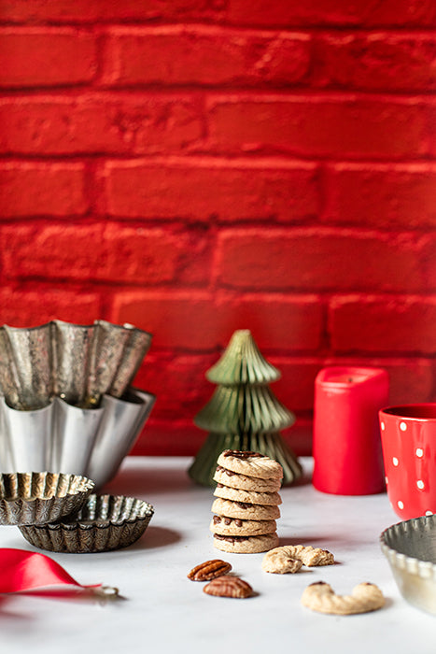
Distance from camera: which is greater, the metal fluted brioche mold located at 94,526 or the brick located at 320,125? The brick is further.
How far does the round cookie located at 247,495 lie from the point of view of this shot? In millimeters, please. The round cookie located at 247,495 sits about 790 millimeters away.
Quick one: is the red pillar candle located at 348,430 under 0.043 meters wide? No.
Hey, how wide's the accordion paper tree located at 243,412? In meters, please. It's about 0.081 meters across.
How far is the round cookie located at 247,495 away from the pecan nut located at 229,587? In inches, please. About 3.7 inches apart.
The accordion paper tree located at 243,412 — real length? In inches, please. Around 5.4 inches, longest side.
